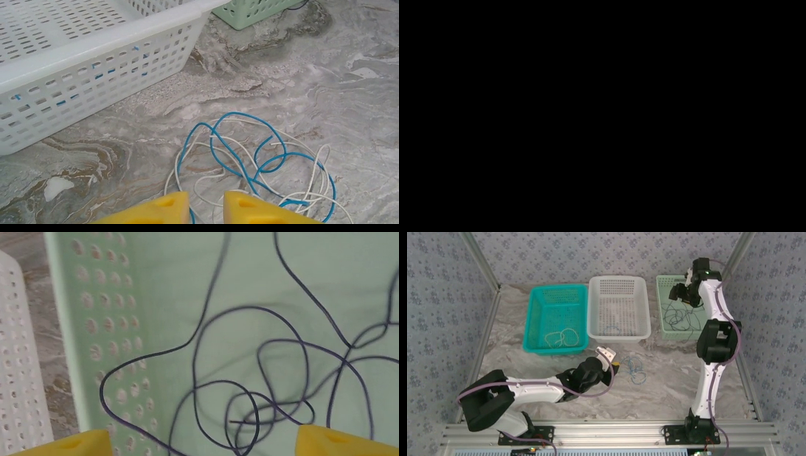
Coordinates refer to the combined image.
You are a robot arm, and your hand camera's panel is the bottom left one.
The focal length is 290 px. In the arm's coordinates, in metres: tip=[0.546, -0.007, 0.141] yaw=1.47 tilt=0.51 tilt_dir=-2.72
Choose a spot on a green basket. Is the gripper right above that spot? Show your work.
Green basket: at (74, 302)
Where the gripper would land: (245, 380)
Error right in the picture ≈ -0.080 m
Error up in the picture ≈ 0.052 m
Picture right, in the arm's axes = (cos(yaw), sin(yaw)) = (cos(1.47), sin(1.47)) = (0.101, 0.995)
Picture up, in the arm's axes = (-sin(yaw), cos(yaw)) = (-0.995, 0.101)
Move = error right × picture right + error up × picture up = -0.080 × (0.101, 0.995) + 0.052 × (-0.995, 0.101) = (-0.060, -0.074) m
Goal = tip + move = (0.546, -0.007) + (-0.060, -0.074) = (0.486, -0.081) m
Length of the move = √((-0.060)² + (-0.074)²) = 0.095 m
Lined up (within 0.02 m)? 0.095 ≥ 0.02, so no
